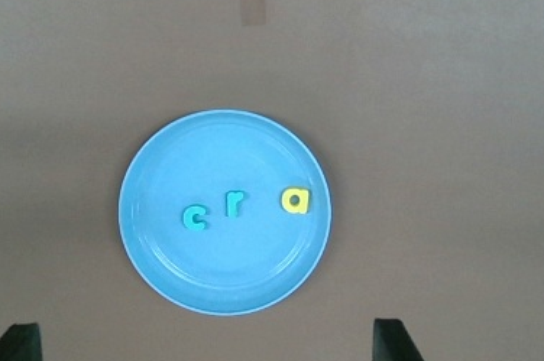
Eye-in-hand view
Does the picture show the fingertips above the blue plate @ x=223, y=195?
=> No.
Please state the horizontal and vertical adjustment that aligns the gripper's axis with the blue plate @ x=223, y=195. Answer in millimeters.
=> Left 12 millimeters, down 41 millimeters.
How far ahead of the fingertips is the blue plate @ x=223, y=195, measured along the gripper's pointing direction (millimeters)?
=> 377 millimeters.
